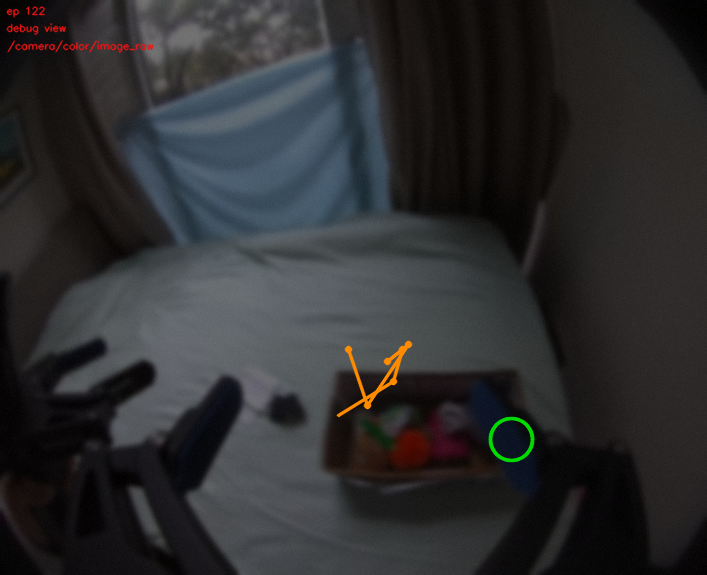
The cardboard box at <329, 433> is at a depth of 39.0 centimetres.
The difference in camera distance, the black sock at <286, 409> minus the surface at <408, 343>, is -7.7 centimetres.
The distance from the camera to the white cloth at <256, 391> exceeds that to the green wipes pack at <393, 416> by 13.5 centimetres.
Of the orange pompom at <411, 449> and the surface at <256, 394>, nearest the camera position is the orange pompom at <411, 449>.
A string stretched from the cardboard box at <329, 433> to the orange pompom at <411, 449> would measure 13.6 centimetres.
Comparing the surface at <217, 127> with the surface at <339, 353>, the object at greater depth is the surface at <217, 127>.
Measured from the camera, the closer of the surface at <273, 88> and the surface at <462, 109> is the surface at <462, 109>.
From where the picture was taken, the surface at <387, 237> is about 78.6 centimetres away.
